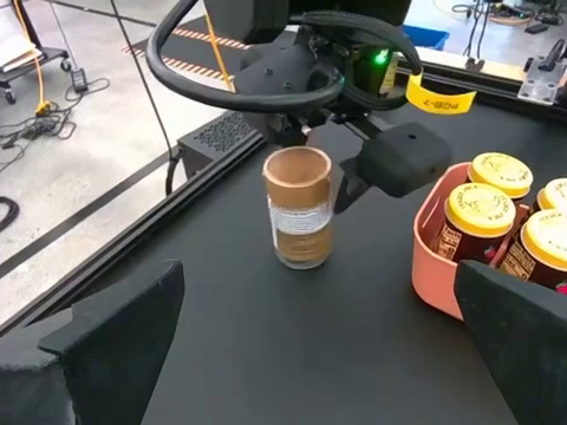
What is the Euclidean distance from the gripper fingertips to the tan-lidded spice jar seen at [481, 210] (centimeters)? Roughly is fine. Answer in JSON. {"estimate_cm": 23}
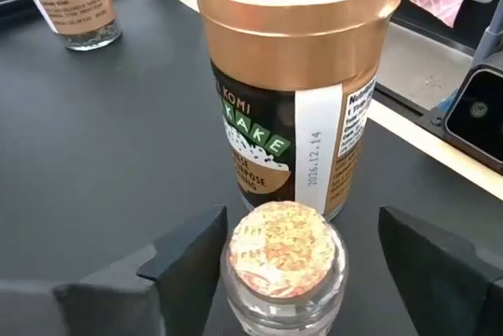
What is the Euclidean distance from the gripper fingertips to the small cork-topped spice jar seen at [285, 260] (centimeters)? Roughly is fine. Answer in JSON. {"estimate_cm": 3}
